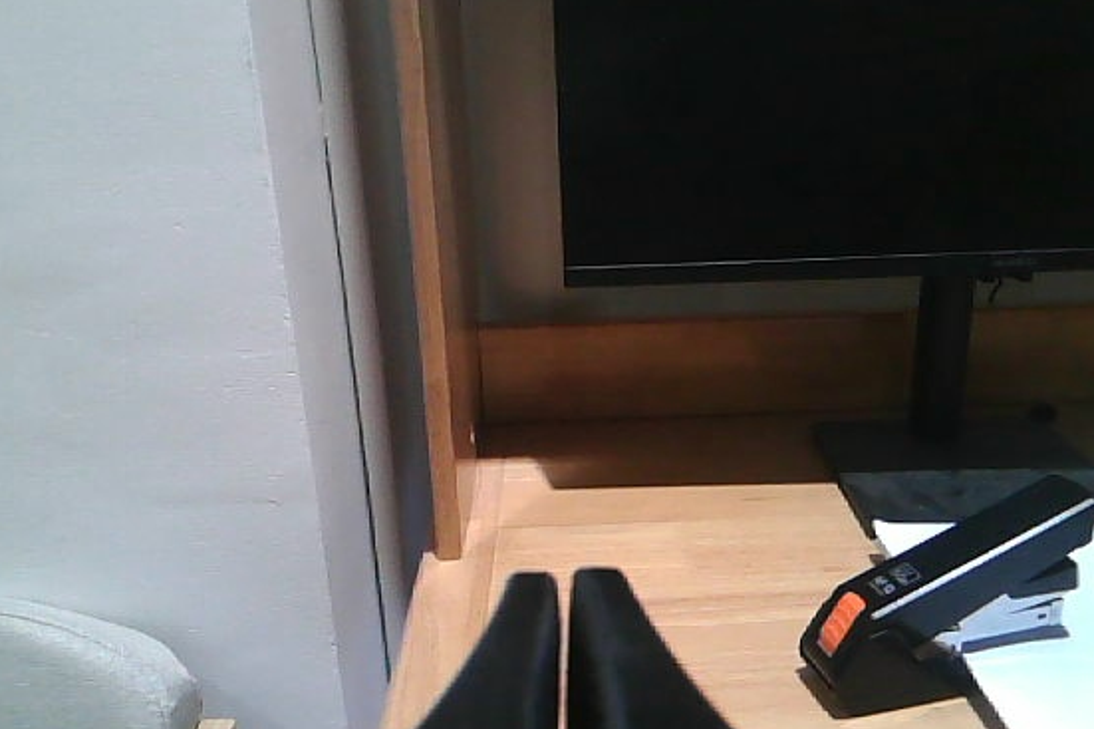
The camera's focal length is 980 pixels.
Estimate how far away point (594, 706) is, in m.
0.09
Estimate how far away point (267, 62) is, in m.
0.50
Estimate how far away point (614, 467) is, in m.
0.71
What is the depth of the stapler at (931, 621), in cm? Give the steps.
Real size ≈ 14.0 cm
Endpoints: (822, 678), (1090, 539)
Size in the image = √((1090 - 822)² + (678 - 539)²) = 302 px
Depth = focal length × real size / size in the image = 980 × 14.0 / 302 = 45.4 cm
